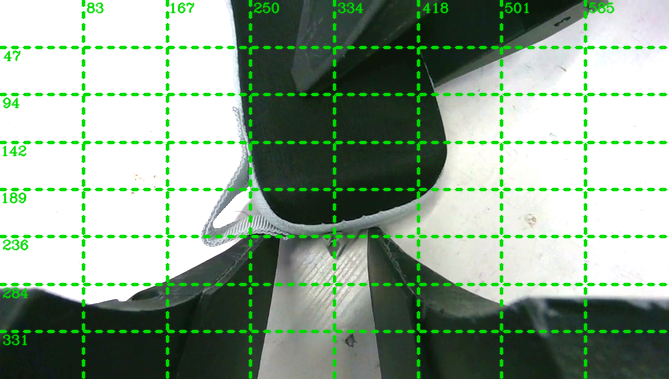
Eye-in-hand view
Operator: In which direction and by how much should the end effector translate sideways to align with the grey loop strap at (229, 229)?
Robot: Left by 4.1 cm.
